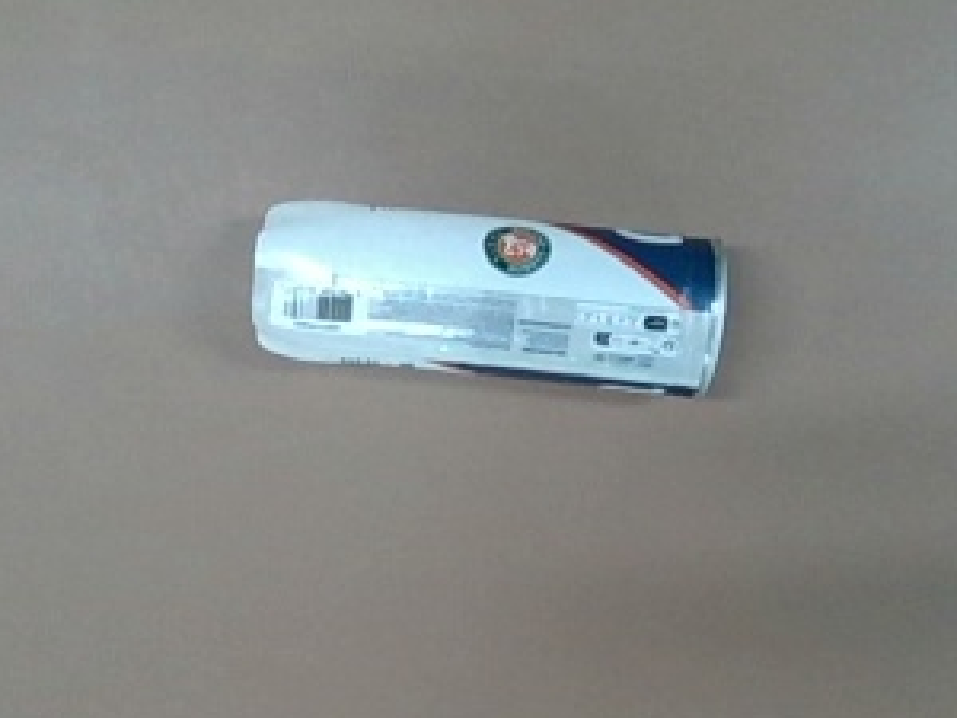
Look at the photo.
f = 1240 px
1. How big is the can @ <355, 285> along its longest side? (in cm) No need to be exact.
21cm
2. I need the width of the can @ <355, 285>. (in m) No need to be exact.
0.07m
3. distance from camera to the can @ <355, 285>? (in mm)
552mm
